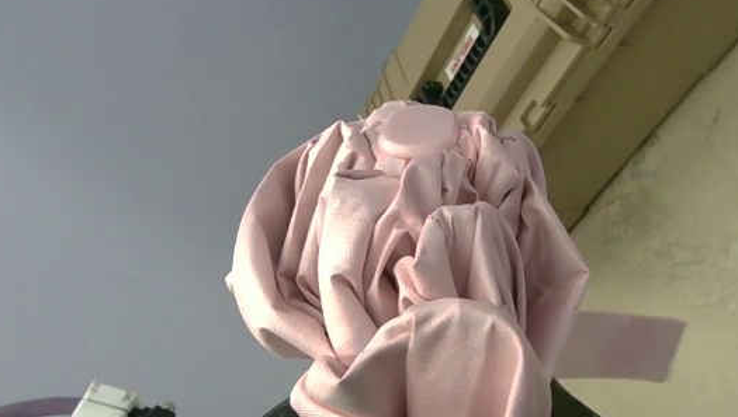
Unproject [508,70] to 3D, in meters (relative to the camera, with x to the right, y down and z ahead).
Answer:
(0.119, -0.118, 0.511)

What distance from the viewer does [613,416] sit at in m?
0.621

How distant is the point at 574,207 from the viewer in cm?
66.3

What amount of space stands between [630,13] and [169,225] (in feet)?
2.028

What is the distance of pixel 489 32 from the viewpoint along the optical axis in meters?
0.525

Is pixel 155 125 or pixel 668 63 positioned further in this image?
pixel 155 125

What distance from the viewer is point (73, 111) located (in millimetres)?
776

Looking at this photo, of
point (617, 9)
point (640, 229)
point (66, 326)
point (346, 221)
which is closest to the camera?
point (346, 221)

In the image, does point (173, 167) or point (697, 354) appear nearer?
point (697, 354)

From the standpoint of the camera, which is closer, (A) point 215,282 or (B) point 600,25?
(B) point 600,25

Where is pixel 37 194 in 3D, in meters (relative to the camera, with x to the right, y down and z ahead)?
(-0.388, -0.017, 0.768)

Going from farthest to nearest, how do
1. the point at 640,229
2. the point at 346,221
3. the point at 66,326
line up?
1. the point at 66,326
2. the point at 640,229
3. the point at 346,221

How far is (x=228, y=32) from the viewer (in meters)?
0.837

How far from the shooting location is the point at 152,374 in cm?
83.0

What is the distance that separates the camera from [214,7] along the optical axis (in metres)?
0.828

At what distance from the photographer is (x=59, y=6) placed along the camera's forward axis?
30.08 inches

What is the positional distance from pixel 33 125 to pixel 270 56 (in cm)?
29.8

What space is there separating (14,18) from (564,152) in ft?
2.105

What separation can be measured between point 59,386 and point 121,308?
113 mm

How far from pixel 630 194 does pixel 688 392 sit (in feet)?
0.671

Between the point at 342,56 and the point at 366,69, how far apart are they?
4.1 centimetres

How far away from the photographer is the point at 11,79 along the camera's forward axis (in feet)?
2.463

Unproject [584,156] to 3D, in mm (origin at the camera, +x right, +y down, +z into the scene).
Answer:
(221, -53, 604)
